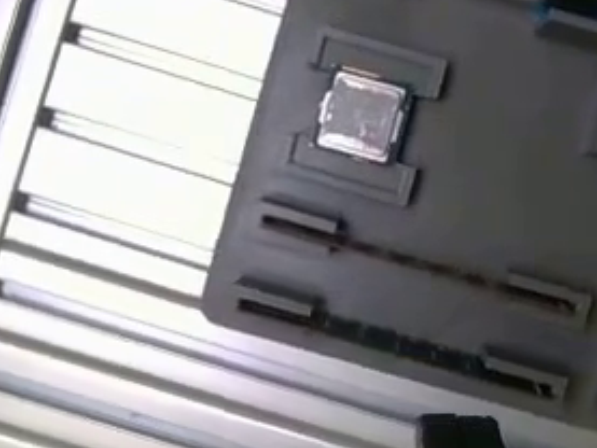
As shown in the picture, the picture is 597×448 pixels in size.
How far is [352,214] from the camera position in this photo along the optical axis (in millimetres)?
367

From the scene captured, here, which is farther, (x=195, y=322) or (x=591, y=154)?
(x=195, y=322)

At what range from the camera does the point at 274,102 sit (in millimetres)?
368

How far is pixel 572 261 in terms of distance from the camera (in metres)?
0.36

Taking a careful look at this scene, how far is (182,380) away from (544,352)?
0.16 metres

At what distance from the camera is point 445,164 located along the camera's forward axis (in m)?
0.36

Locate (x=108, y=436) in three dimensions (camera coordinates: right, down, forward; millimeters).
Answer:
(-83, 94, 394)

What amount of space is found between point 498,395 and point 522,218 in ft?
0.26

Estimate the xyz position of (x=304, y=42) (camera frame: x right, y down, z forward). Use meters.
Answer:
(0.003, -0.078, 0.365)

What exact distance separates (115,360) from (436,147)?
170 millimetres

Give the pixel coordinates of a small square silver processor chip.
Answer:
[361,117]

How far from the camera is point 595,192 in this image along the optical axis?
1.171ft

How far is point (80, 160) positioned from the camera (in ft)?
1.27

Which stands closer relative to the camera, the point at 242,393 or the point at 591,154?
the point at 591,154

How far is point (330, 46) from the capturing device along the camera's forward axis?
1.172 feet

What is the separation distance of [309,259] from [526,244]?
0.309 ft

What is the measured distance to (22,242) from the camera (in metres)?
0.40

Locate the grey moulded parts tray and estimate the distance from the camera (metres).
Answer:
[567,205], 0.358 metres

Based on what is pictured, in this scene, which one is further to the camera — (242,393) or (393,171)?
(242,393)
